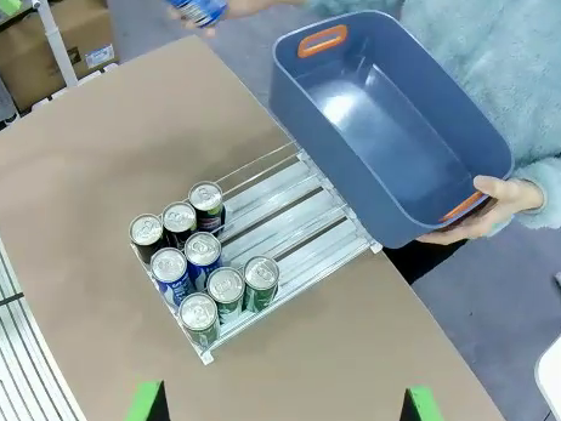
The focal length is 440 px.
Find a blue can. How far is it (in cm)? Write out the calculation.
Location: (169, 262)
Edges: (158, 283), (186, 269)
Size in the image = √((186 − 158)² + (283 − 269)²) = 31 px
True size ≈ 4.4 cm
Distance from the camera = focal length × true size ÷ size in the image = 440 × 4.4 ÷ 31 = 62.5 cm
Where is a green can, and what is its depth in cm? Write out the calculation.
Location: (260, 273)
Edges: (245, 284), (277, 284)
Size in the image = 277 − 245 = 32 px
True size ≈ 4.3 cm
Distance from the camera = focal length × true size ÷ size in the image = 440 × 4.3 ÷ 32 = 59.1 cm
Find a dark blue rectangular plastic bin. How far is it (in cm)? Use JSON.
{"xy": [363, 97], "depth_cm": 58.7}
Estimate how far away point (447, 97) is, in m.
0.523
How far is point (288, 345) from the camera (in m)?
0.715
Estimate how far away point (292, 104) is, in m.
0.514
